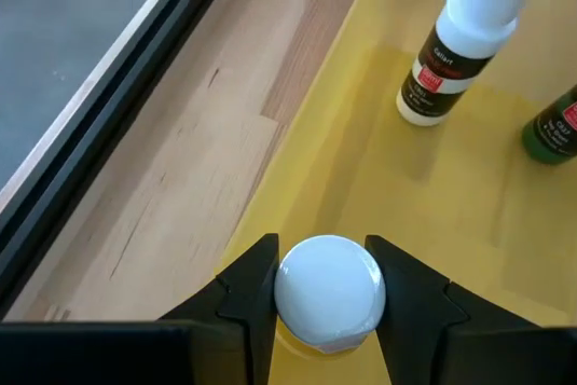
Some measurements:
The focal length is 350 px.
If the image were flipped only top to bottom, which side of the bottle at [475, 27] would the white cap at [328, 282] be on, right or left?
left

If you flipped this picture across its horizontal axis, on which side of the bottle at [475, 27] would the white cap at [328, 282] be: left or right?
left

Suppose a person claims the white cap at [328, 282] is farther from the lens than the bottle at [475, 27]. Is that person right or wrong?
wrong

